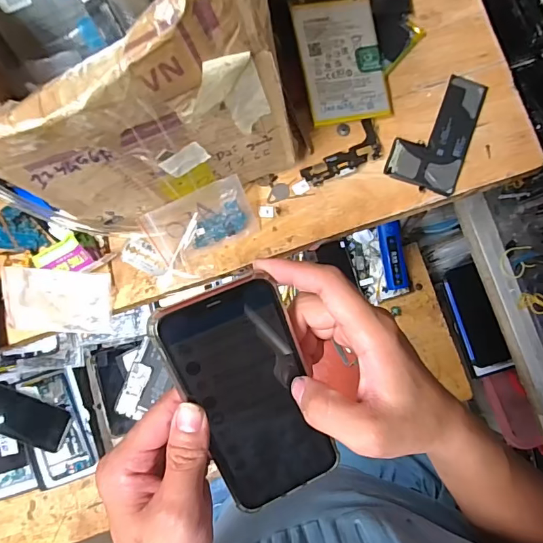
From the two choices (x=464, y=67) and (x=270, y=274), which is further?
(x=464, y=67)

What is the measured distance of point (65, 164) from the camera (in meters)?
0.279

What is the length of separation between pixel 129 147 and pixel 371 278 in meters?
0.526

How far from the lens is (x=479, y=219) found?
1.712 ft

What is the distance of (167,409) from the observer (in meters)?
0.264

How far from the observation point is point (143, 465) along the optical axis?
0.255 m

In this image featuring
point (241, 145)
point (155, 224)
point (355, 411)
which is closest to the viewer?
point (355, 411)

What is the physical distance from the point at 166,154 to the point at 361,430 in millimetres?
204

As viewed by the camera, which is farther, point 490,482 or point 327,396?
point 490,482

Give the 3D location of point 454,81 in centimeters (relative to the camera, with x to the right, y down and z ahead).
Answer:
(15.4, -15.5, 37.4)

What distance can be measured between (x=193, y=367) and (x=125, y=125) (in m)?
0.136

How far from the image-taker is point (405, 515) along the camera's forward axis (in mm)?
315

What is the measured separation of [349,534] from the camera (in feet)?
0.976

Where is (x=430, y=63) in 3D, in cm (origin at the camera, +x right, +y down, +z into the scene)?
(13.5, -17.0, 38.0)

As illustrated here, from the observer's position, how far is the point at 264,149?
327mm

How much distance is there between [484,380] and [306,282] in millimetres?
613

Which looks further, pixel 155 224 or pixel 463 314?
pixel 463 314

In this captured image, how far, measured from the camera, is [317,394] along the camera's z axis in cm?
24.2

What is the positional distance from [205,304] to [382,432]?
123 millimetres

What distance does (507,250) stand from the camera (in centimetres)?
50.5

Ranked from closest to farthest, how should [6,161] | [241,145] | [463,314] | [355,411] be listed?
[355,411]
[6,161]
[241,145]
[463,314]

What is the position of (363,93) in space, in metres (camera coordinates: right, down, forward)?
(0.077, -0.139, 0.370)

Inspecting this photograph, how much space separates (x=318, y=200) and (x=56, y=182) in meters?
0.187
